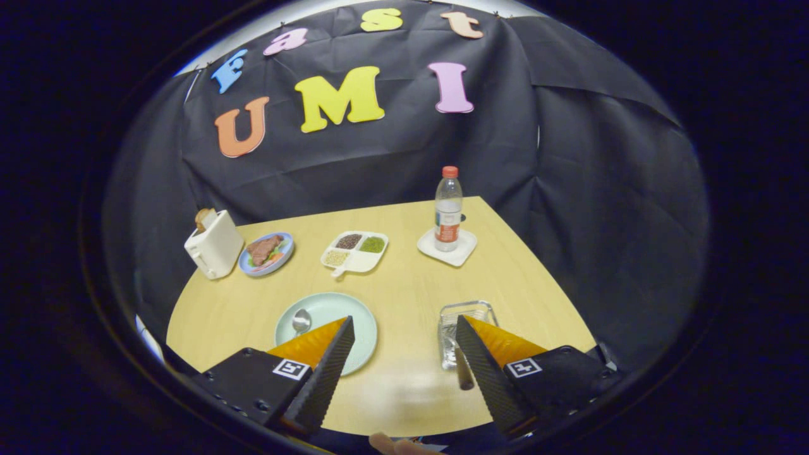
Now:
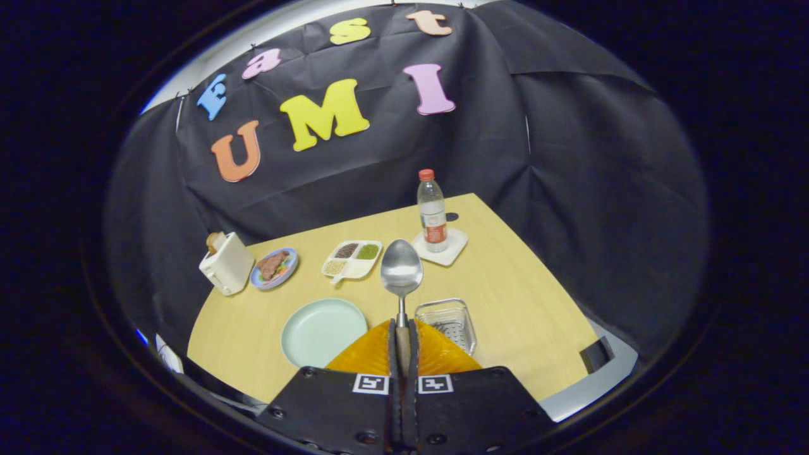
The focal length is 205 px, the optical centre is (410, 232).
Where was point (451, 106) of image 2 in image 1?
[470, 107]
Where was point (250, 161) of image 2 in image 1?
[253, 138]
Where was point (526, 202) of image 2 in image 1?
[526, 211]
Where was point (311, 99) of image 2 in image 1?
[329, 81]
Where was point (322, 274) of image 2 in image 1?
[321, 264]
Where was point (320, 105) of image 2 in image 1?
[337, 88]
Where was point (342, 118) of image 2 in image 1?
[357, 104]
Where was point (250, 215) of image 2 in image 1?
[244, 193]
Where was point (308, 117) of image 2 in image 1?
[322, 99]
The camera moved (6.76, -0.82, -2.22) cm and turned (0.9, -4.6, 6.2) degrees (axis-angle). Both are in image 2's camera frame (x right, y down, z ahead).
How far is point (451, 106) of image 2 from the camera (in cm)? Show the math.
Same point in image 1: (470, 107)
Lens distortion: too large to triangulate
Depth ≈ 73.0 cm
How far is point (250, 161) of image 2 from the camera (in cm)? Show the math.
Same point in image 1: (253, 138)
Lens distortion: too large to triangulate
Depth ≈ 68.6 cm
